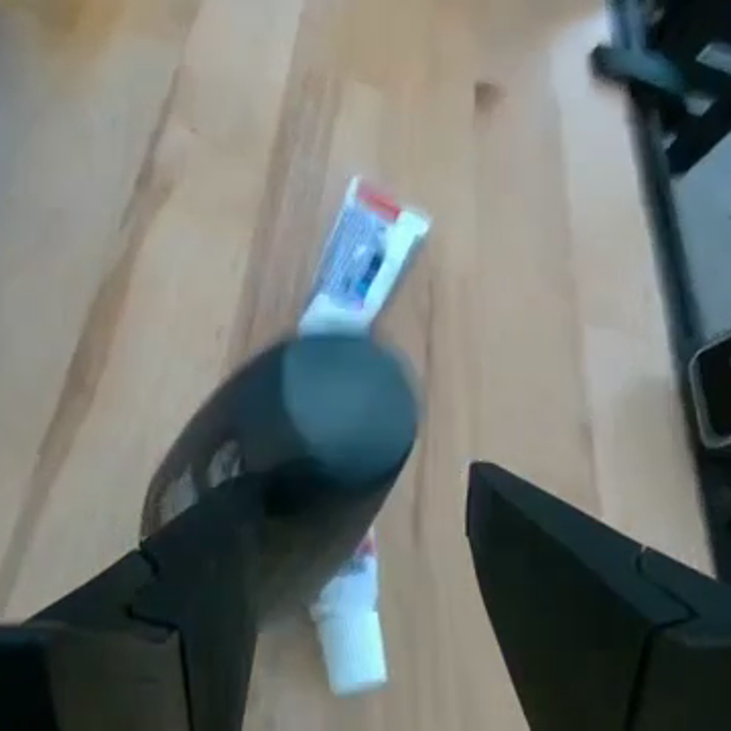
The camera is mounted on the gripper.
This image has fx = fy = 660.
Query: Determine whether the white cap or the thumb-sized dark bottle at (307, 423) is closer to the gripper's fingertip. Use a full sentence.
Result: Between the thumb-sized dark bottle and the white cap, the end-of-arm tool is nearest to the thumb-sized dark bottle.
